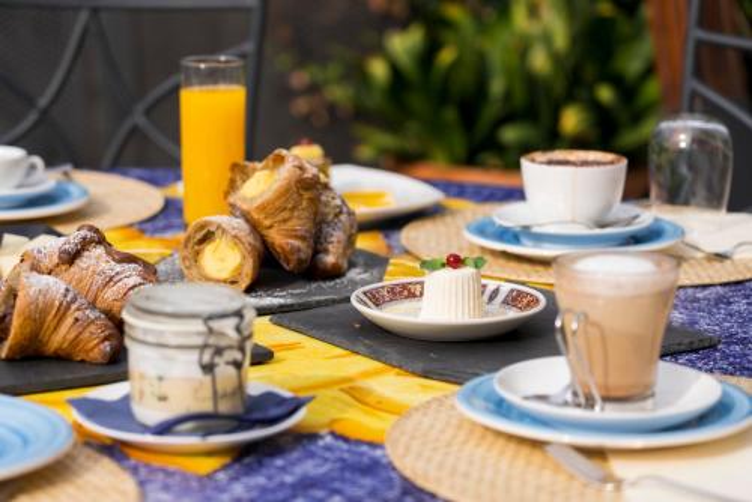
- I need to know: is the glass mug of coffee near (x=612, y=322) nearer the camera than the point at (x=14, y=158) is?
= yes
- What's the 3D distance the slate serving tray near (x=451, y=353) to the white dessert plate near (x=188, y=439) in meters? Number only.
= 0.28
- Range to the decorative patterned dish near (x=409, y=299) in meters? Number only.
= 1.74
- Camera distance of the white dessert plate near (x=188, y=439) in meters? Number only.
= 1.40
- Along the viewing direction, how far away is the slate serving tray near (x=451, y=353) in meters? Number only.
= 1.62
- As seen in the photo, which lies farther from the camera: the point at (x=480, y=394) or the glass of orange juice near (x=211, y=131)?
= glass of orange juice near (x=211, y=131)
